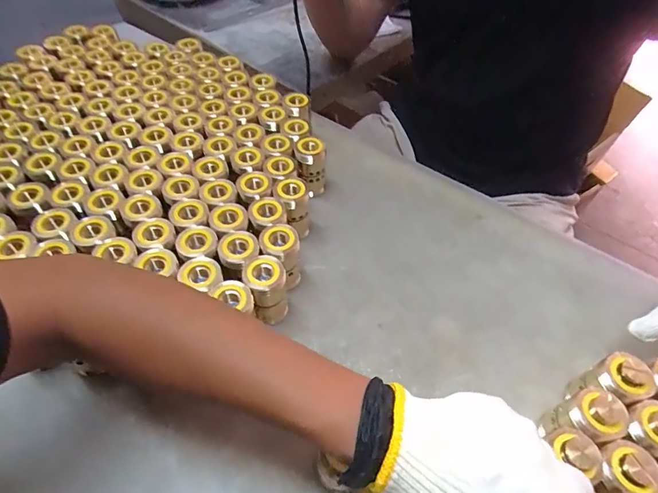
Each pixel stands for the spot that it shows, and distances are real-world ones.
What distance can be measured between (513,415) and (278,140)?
39.8 centimetres

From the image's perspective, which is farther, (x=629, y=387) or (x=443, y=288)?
(x=443, y=288)

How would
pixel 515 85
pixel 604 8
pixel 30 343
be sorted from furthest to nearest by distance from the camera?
pixel 515 85
pixel 604 8
pixel 30 343

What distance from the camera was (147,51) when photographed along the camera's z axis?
641 mm

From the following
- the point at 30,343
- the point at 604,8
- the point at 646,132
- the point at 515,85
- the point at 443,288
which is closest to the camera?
the point at 30,343

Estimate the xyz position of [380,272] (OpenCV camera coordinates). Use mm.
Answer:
(61, 31, 497)

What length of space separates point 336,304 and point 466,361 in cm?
14.6

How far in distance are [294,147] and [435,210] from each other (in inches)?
7.70

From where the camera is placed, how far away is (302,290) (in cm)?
47.0

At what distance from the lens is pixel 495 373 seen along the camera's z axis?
424 millimetres

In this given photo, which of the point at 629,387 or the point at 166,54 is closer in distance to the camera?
the point at 629,387

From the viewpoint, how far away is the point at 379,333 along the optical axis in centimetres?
44.0

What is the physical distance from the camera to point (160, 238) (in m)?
0.417

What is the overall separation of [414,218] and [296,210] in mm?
160

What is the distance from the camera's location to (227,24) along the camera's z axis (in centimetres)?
90.0

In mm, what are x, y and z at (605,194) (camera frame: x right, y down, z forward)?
(1232, -234, 1869)

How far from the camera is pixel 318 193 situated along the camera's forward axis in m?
0.573

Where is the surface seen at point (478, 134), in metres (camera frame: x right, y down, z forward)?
(0.239, -0.179, 0.670)

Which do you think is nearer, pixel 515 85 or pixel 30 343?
pixel 30 343

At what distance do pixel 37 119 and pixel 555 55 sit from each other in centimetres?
70.2

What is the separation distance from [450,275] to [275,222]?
0.712 feet

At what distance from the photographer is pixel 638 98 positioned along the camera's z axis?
127.6 centimetres

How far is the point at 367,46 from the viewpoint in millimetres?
840
